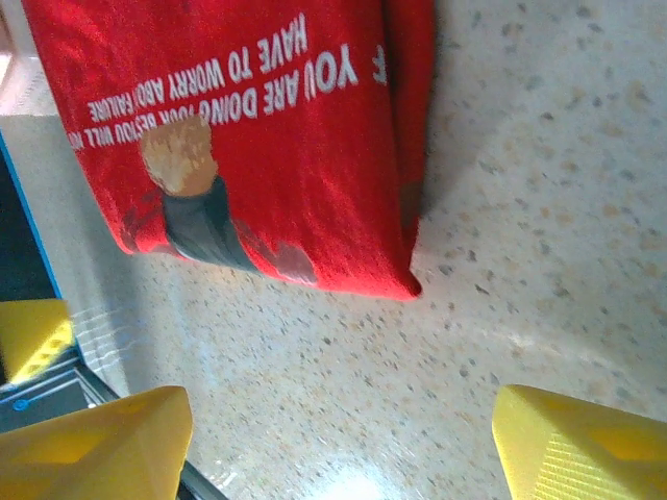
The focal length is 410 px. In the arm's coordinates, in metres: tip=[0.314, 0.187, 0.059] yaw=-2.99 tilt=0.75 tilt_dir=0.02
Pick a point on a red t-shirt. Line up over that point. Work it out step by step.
Red t-shirt: at (250, 135)
Going straight down, the gripper lands at: (447, 323)
Offset right in the picture ~ -0.065 m
Offset up in the picture ~ 0.054 m
Picture right, in the arm's axes = (cos(yaw), sin(yaw)) = (cos(-2.99), sin(-2.99)) = (-0.989, -0.151)
Picture up, in the arm's axes = (-sin(yaw), cos(yaw)) = (0.151, -0.989)
Move = offset right * picture right + offset up * picture up = -0.065 * (-0.989, -0.151) + 0.054 * (0.151, -0.989) = (0.072, -0.044) m
Target = tip + move = (0.314, 0.187) + (0.072, -0.044) = (0.386, 0.143) m
Length of the move = sqrt(0.072**2 + (-0.044)**2) = 0.084 m
Lined up before the move (within 0.02 m)? 0.084 >= 0.02, so no
